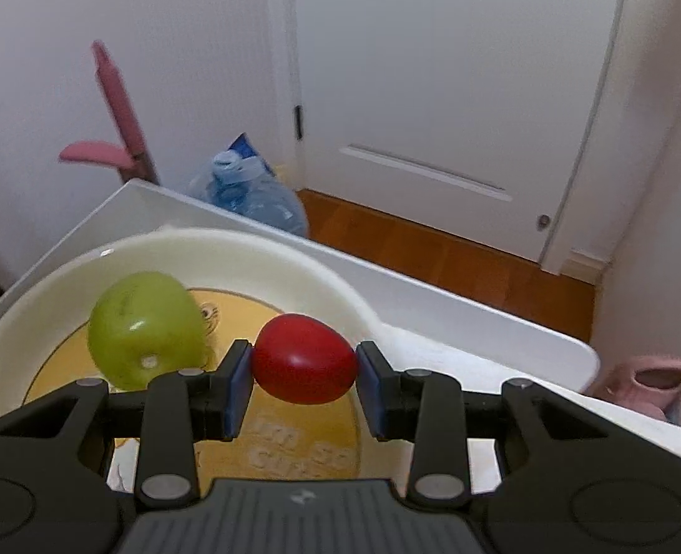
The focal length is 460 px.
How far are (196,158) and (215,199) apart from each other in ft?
0.914

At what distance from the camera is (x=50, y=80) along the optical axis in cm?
58.5

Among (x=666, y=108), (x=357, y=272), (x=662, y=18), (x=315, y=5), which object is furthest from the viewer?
(x=315, y=5)

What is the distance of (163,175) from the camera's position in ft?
3.076

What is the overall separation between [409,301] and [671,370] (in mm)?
521

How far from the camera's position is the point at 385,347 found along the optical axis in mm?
193

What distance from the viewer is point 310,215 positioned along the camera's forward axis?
1.417 m

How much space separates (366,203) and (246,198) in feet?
2.118

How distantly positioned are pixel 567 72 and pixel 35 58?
1019 mm

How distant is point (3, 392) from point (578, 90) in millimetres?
1080

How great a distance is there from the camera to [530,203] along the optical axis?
1.150m

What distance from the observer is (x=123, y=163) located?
411 millimetres

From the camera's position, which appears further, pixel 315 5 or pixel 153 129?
pixel 315 5

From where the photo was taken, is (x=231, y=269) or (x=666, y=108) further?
(x=666, y=108)

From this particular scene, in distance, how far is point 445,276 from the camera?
50.07 inches

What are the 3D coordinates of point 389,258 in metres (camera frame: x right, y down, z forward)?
(0.140, -0.051, 1.317)

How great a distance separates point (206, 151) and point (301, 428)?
976mm

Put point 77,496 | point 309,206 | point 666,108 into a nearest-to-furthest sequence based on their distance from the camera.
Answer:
point 77,496 < point 666,108 < point 309,206

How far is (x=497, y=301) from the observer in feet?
3.990

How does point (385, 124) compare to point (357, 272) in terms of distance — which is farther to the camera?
point (385, 124)

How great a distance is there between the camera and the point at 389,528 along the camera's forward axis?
0.171 ft

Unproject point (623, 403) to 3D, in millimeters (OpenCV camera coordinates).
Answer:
(399, 183, 551)

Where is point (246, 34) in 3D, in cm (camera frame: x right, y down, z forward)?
(-22.1, -59.0, 100.7)
